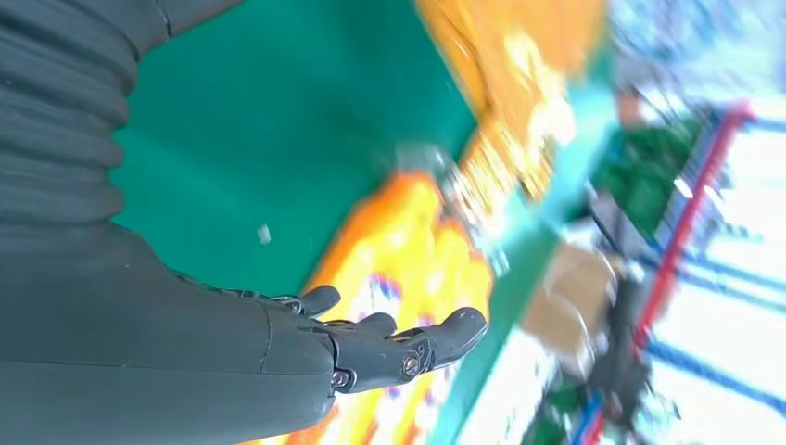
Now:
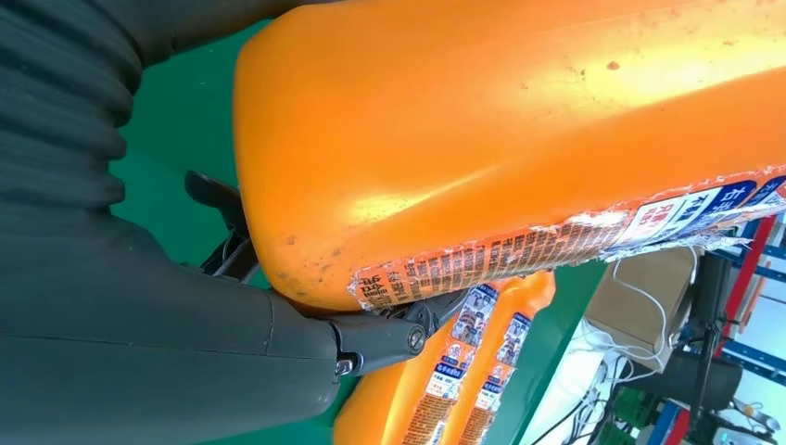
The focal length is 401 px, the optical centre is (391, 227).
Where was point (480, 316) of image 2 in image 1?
hidden
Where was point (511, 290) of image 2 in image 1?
hidden
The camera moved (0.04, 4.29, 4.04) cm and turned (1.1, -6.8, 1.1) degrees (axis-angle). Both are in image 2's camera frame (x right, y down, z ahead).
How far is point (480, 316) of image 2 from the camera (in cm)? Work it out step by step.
In image 1: hidden, so can't triangulate
Depth ~ 34.2 cm
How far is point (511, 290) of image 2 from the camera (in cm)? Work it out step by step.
In image 1: hidden, so can't triangulate
Depth ~ 38.1 cm
